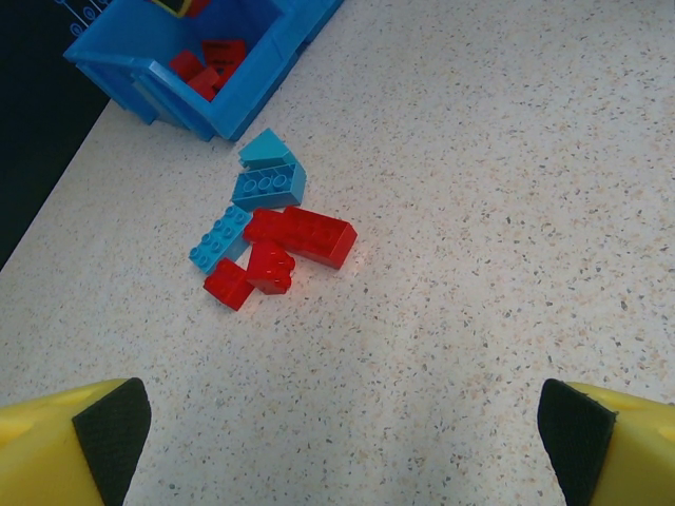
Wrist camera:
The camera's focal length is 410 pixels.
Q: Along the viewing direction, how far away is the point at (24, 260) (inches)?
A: 20.3 inches
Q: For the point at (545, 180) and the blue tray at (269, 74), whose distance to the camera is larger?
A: The blue tray at (269, 74)
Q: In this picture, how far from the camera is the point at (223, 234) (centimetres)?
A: 35.6 centimetres
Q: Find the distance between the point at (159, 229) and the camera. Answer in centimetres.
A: 43.5 centimetres
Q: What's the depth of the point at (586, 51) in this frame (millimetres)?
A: 320 millimetres
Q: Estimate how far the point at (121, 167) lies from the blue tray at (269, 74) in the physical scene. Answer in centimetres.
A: 24.1 centimetres
